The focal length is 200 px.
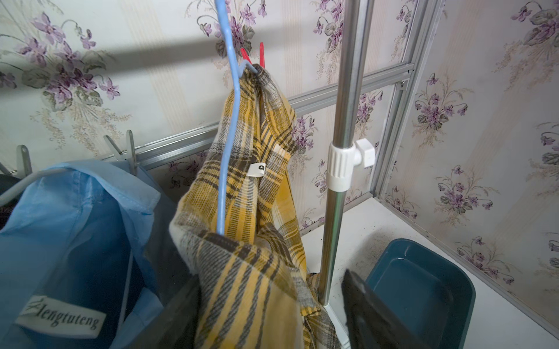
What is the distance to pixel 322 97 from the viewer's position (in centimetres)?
39.8

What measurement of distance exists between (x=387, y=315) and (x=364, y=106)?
21.45 inches

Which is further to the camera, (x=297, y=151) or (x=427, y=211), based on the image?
(x=427, y=211)

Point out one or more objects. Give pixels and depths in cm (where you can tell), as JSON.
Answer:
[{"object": "light blue shirt", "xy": [76, 217], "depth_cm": 14.1}, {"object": "red clothespin", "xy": [262, 56]}, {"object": "tiny white tag", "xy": [256, 169]}, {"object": "blue hanger", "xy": [235, 105]}, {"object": "yellow-and-grey plaid shirt", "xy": [265, 211]}, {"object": "silver rack pole", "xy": [344, 90], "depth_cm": 16.7}]

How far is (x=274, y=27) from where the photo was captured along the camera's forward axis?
13.29 inches

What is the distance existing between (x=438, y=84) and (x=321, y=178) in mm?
357

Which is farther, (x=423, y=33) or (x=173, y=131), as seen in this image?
(x=423, y=33)

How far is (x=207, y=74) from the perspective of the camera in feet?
1.06

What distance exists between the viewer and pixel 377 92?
52.2 centimetres

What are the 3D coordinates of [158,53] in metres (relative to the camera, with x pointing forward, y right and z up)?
(0.282, -0.169, 0.160)

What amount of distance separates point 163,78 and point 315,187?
1.469 ft

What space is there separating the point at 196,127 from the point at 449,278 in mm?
620

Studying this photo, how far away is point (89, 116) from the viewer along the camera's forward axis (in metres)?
0.28

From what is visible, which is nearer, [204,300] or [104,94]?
[204,300]

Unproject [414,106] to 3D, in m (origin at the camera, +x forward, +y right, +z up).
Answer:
(0.541, 0.381, 0.170)

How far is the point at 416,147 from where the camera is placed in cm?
57.6

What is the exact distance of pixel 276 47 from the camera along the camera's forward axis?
354 mm

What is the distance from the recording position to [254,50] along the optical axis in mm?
340
